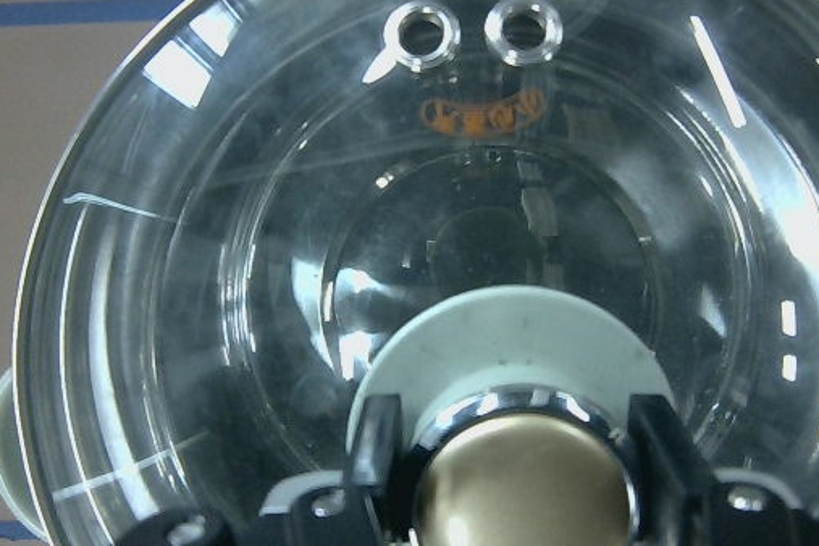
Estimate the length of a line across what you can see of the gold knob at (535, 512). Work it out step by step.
Real span ≈ 3.6 cm
Opposite edges: (419, 512), (629, 512)
Span in pixels = 629 − 419 = 210 px
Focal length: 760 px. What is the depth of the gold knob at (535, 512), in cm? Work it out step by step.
Distance from the camera = focal length × real span / span in pixels = 760 × 3.6 / 210 = 13.0 cm
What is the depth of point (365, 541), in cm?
10.0
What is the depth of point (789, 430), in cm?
20.1
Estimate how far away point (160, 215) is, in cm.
18.6
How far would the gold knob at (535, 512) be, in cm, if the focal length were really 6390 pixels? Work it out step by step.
Distance from the camera = focal length × real span / span in pixels = 6390 × 3.6 / 210 = 109.5 cm
